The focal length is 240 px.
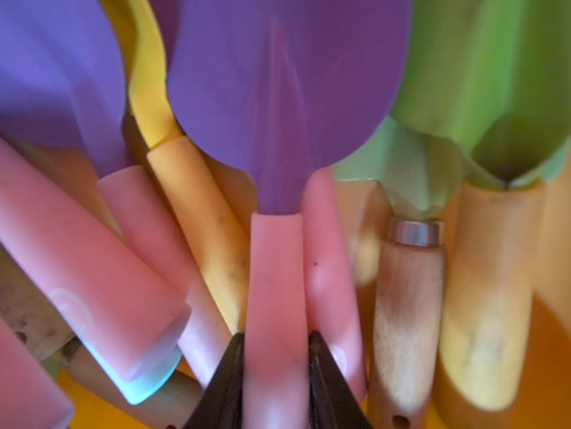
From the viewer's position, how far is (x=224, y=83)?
0.07 m

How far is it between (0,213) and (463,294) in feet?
0.48

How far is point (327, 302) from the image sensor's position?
87mm

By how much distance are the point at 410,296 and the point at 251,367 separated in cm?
5.8

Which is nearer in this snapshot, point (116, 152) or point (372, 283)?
point (116, 152)

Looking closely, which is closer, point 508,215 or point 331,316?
point 508,215

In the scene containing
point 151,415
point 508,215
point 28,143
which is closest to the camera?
point 508,215

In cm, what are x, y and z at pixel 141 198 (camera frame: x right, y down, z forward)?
(-5.2, -0.5, 8.4)

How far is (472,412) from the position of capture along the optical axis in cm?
9.1

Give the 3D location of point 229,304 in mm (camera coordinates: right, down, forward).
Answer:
(-21, 31, 89)

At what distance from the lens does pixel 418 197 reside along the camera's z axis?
0.09 meters

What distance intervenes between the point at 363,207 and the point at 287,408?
0.07 metres

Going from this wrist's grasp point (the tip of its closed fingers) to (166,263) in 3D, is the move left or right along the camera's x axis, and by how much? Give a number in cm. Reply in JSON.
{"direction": "left", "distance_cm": 4.1}

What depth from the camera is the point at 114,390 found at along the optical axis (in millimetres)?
111

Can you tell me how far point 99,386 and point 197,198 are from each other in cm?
10.5

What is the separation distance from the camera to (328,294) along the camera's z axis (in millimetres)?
86

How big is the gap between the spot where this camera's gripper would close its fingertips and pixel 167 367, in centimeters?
4.9

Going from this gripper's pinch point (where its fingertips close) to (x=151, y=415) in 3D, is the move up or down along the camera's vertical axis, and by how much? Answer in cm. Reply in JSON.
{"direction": "down", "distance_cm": 3.3}

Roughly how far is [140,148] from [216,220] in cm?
3.9

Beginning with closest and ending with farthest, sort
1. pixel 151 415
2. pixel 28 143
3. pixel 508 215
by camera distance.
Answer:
1. pixel 508 215
2. pixel 28 143
3. pixel 151 415

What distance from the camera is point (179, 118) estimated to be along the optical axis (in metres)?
0.07

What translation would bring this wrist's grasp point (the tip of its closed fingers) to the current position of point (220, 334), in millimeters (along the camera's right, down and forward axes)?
(-23, -4, 0)

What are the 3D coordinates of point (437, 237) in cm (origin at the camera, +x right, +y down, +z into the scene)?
(5.2, 0.7, 8.4)

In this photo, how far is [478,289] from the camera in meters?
0.07

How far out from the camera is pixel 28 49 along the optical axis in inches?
2.84

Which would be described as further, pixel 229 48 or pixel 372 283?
pixel 372 283

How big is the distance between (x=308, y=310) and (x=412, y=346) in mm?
38
